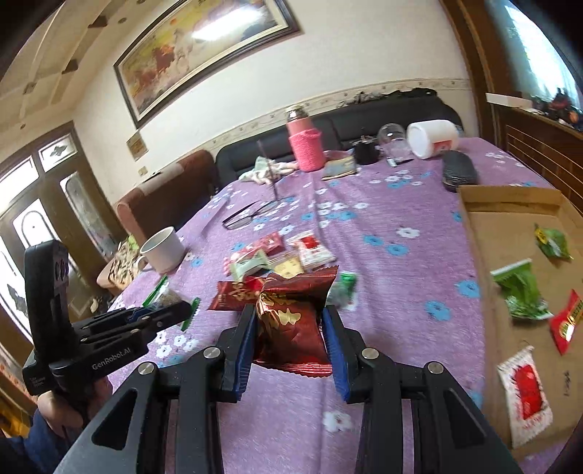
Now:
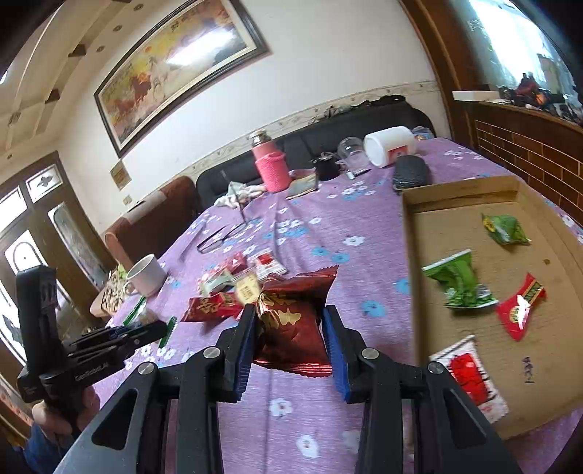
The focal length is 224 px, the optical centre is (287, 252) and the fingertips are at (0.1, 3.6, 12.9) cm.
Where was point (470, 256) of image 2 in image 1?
[530, 266]
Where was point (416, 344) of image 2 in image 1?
[489, 352]
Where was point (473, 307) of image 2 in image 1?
[533, 318]
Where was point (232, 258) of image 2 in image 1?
[268, 238]
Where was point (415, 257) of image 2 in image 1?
[481, 259]
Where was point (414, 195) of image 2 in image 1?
[469, 194]
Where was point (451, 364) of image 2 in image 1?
[515, 375]
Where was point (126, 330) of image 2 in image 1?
[146, 311]
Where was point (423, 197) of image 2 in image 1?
[478, 196]
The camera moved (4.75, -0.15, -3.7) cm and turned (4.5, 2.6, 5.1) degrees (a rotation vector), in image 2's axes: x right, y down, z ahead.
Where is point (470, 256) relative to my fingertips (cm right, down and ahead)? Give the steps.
Match in image 1: (530, 266)
Lens distortion: too large to triangulate
Depth by eye ≈ 15.5 cm
Right of the camera ≈ 16.8 cm
Down from the camera ≈ 0.4 cm
Offset = (right, down, depth) - fingertips = (16.8, 0.4, 15.5) - (0.1, 3.6, 12.9) = (16.7, -3.2, 2.6) cm
Between the fingers? no
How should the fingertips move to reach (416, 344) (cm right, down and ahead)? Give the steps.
Match in image 1: (489, 352)
Lens distortion: too large to triangulate
Depth by eye ≈ 12.7 cm
Right of the camera ≈ 8.9 cm
Down from the camera ≈ 6.4 cm
Offset = (right, down, depth) - fingertips = (8.9, 6.4, 12.7) - (0.1, 3.6, 12.9) = (8.8, 2.8, -0.2) cm
Between the fingers? no
